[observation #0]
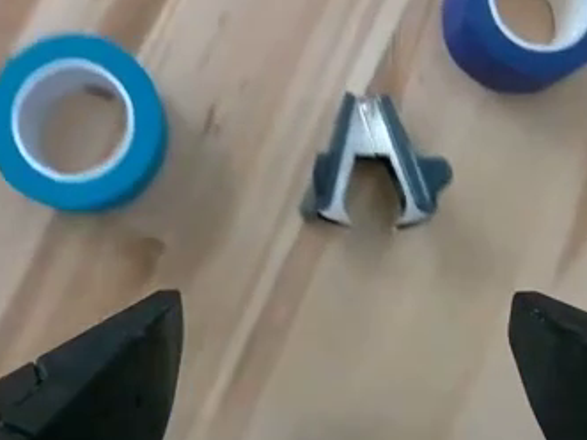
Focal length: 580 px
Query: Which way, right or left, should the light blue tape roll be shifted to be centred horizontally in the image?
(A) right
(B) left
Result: A
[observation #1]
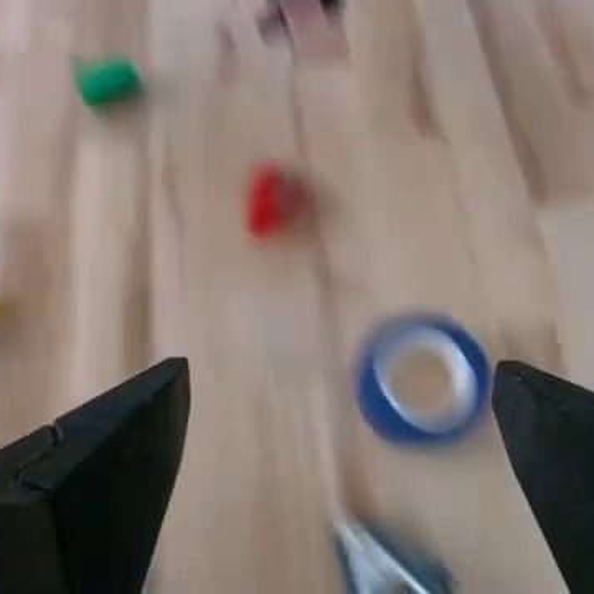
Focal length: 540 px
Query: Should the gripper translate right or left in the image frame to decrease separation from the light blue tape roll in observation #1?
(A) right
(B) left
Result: A
